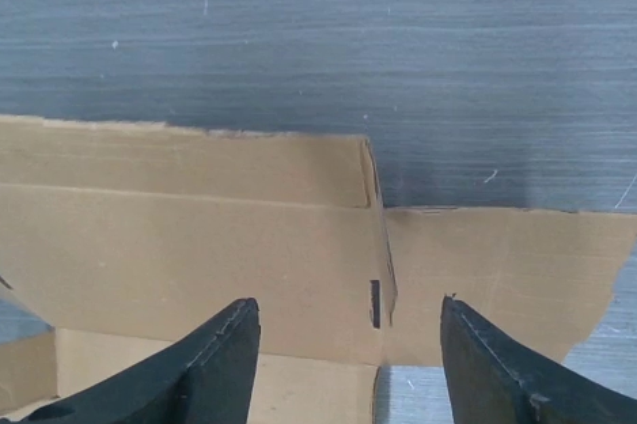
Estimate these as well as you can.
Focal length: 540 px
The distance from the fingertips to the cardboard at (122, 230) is 17.4 cm.
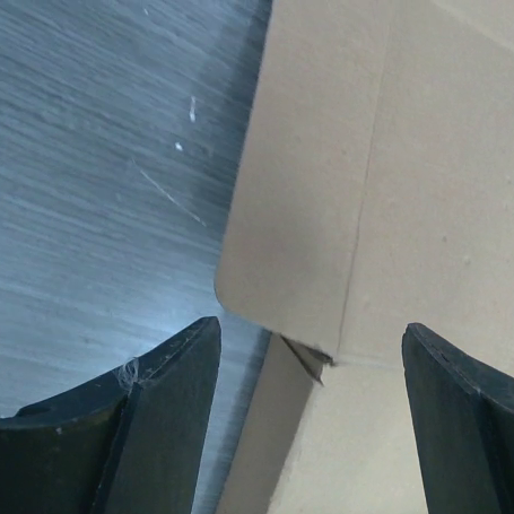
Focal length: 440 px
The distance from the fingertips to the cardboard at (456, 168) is 12.5 cm.
